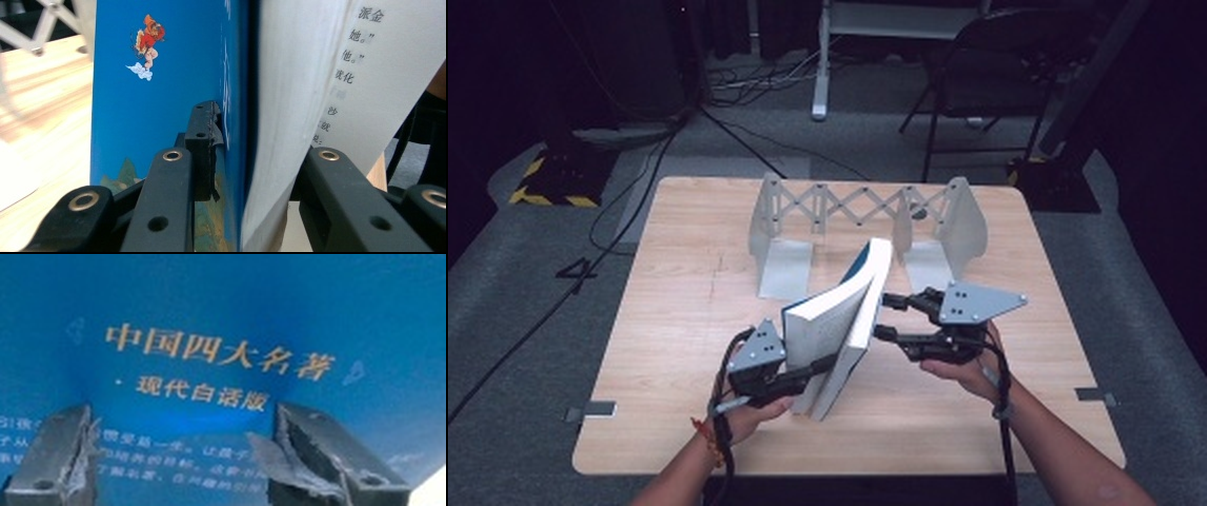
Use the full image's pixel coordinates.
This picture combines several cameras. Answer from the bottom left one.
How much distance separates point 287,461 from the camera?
0.313ft

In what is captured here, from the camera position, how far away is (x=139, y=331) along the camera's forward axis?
0.338 feet

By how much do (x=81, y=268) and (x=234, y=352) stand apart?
1.53 inches

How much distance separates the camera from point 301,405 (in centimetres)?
11.3

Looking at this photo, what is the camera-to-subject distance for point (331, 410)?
0.441 ft

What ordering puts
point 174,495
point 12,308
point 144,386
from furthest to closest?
point 174,495
point 144,386
point 12,308

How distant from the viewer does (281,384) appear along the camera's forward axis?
11.1cm

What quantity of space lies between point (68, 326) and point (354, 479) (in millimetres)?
60

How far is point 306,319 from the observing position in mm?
112

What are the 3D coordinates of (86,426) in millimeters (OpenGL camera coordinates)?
(-27, -9, -97)

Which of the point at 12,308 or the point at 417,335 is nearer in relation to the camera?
the point at 12,308

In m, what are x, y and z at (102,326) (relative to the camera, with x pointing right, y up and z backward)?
(-0.024, 0.011, -0.100)

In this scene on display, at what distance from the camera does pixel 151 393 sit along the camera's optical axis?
11.5 centimetres

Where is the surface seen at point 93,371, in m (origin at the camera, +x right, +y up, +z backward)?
(-0.028, 0.002, -0.106)

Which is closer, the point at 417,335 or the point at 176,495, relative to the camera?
the point at 417,335

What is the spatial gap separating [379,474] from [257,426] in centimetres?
5.5

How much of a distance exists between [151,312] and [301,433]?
0.122 ft

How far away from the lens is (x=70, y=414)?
9.8 cm

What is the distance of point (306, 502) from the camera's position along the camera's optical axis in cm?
8.7

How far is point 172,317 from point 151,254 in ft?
0.048

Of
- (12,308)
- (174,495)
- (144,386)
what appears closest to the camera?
(12,308)
